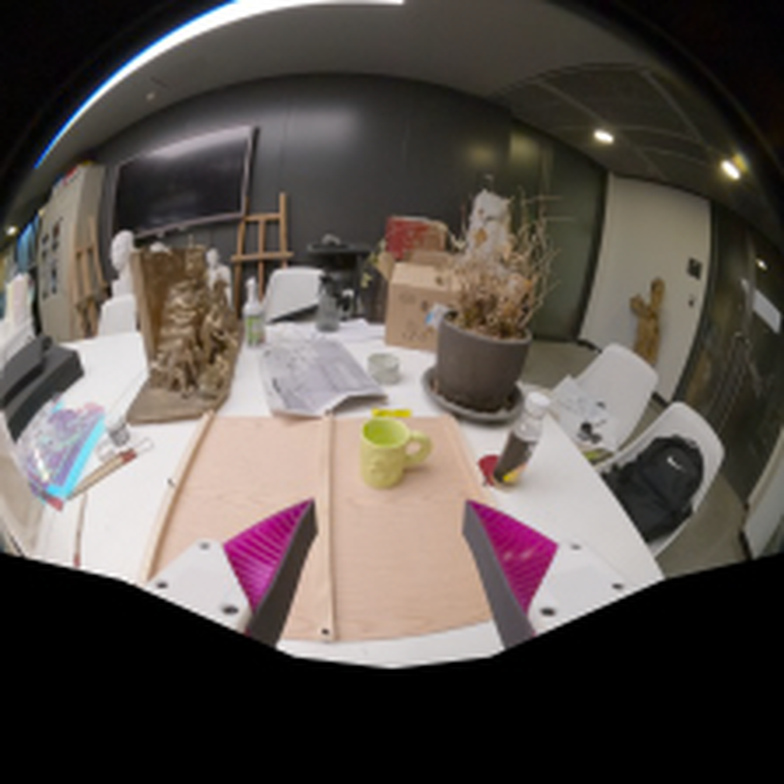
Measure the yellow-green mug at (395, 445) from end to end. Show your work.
True size ≈ 10.7 cm
Opposite edges: (395, 421), (395, 484)
Size in the image = 484 − 421 = 63 px
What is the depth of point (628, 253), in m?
2.68
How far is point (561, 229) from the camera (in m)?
2.83
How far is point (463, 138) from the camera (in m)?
2.01
